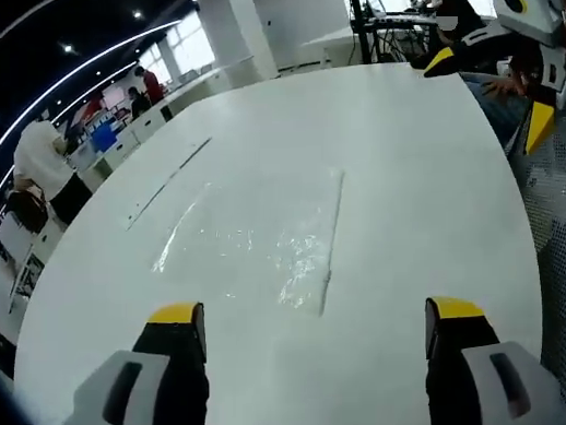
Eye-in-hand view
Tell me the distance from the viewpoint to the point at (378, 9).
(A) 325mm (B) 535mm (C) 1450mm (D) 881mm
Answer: (B) 535mm
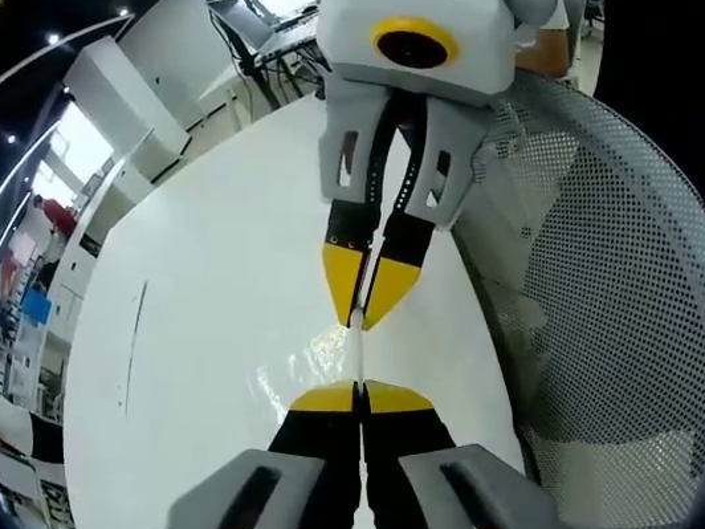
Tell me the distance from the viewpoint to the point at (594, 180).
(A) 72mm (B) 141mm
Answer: (B) 141mm
